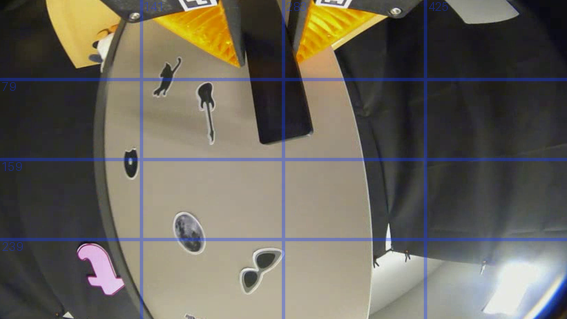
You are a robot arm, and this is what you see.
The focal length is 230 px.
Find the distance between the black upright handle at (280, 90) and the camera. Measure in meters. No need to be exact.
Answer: Roughly 0.13 metres.
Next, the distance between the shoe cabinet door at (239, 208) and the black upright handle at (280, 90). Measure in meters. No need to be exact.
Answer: Roughly 0.11 metres.
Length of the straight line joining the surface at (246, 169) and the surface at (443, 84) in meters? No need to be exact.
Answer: Roughly 1.16 metres.
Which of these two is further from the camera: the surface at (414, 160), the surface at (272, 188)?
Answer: The surface at (414, 160).
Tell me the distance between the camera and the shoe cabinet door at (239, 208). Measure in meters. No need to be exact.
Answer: Roughly 0.17 metres.
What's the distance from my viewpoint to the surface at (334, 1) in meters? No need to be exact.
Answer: Roughly 0.07 metres.
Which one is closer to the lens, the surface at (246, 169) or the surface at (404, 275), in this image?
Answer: The surface at (246, 169).
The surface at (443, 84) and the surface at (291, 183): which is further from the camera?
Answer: The surface at (443, 84).
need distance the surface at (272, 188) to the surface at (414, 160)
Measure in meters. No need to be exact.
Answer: Roughly 1.17 metres.
